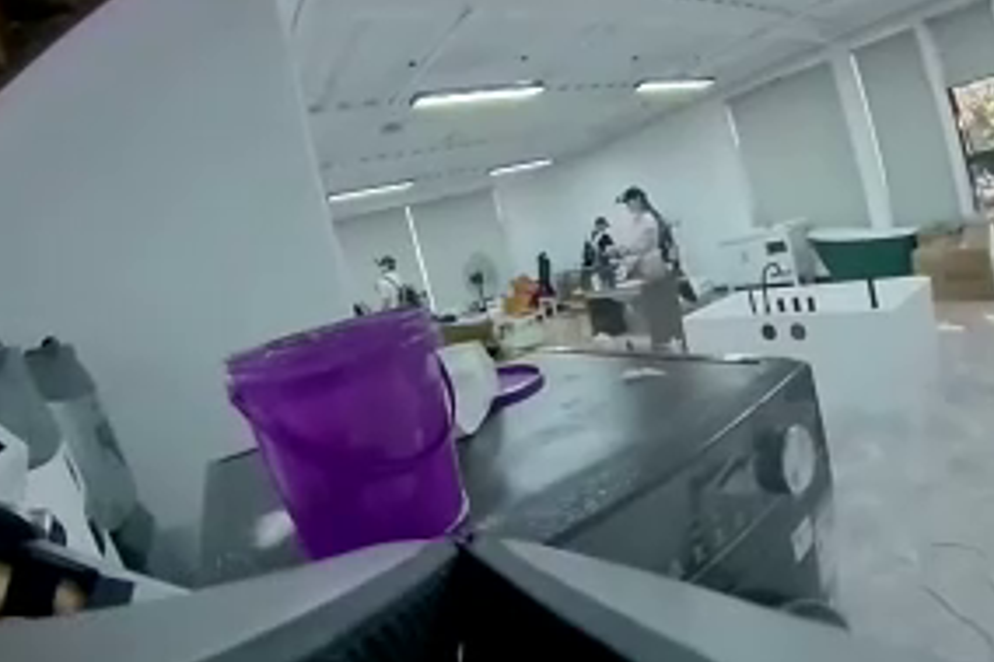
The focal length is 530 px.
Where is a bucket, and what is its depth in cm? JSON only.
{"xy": [351, 418], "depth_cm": 33.3}
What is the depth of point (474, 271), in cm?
497.8
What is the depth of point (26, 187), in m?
1.257
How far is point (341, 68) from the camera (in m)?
3.492
